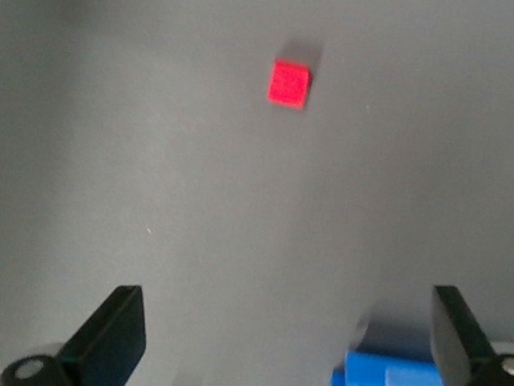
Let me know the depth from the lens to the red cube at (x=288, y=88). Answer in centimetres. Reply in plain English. From the lens, the red cube at (x=288, y=88) is about 51.2 cm away.
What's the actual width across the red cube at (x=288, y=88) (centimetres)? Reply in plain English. Edge to edge, the red cube at (x=288, y=88) spans 3.9 cm.
